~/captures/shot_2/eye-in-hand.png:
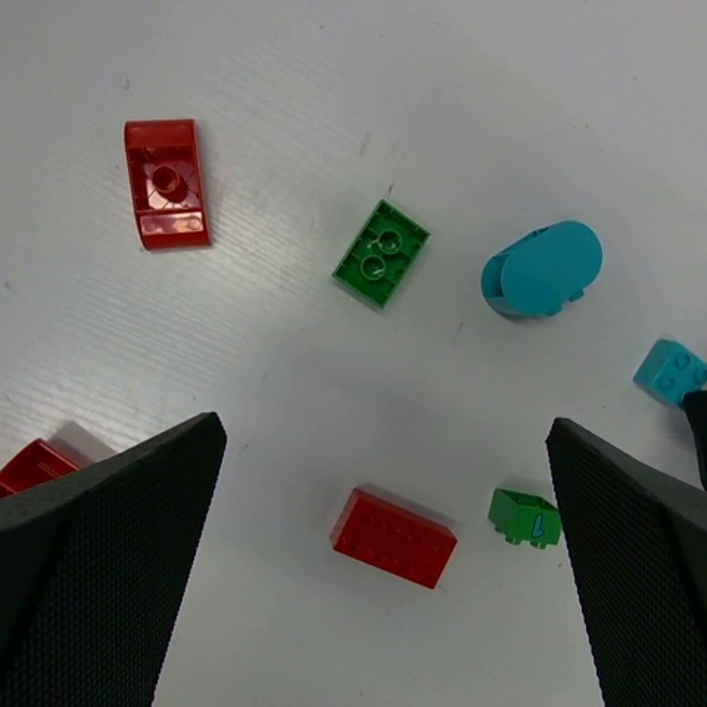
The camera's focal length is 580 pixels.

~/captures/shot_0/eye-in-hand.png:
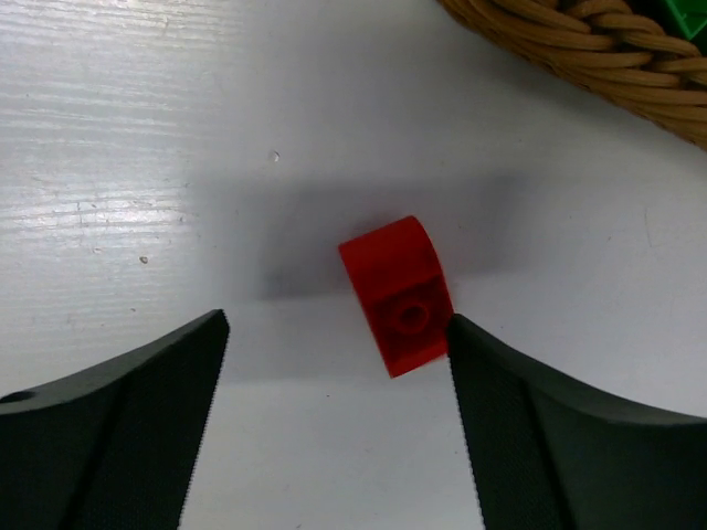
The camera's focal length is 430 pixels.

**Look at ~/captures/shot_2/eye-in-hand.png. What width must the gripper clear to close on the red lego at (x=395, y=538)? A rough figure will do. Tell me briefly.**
Width-wise, the red lego at (x=395, y=538) comes in at 3 cm.

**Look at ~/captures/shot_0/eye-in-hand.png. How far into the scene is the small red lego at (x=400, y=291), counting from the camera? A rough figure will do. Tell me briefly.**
Measured from the camera, the small red lego at (x=400, y=291) is 15 cm away.

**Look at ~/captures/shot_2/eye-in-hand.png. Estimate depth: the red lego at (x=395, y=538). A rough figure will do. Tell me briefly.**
Along the camera's viewing axis, the red lego at (x=395, y=538) is 31 cm out.

